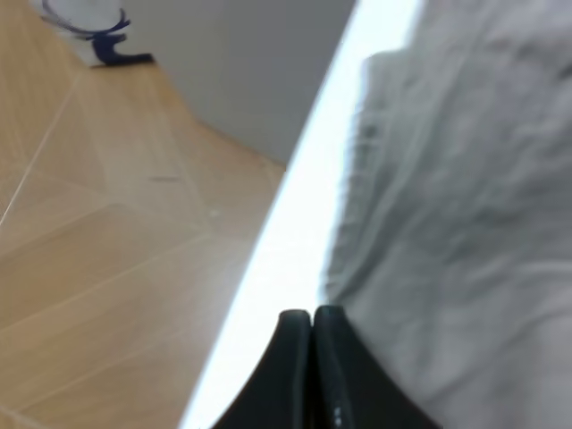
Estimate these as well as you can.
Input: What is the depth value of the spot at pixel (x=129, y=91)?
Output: about 68.9 cm
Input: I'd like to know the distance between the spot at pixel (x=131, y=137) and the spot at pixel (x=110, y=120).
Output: about 4.0 cm
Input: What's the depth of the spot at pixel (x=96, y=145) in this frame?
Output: about 66.9 cm
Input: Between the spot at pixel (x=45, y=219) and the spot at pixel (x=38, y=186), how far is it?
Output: about 4.6 cm
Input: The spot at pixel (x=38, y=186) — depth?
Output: about 66.4 cm
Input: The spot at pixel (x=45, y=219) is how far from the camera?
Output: about 64.7 cm
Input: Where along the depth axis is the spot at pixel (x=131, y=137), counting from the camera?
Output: about 66.5 cm
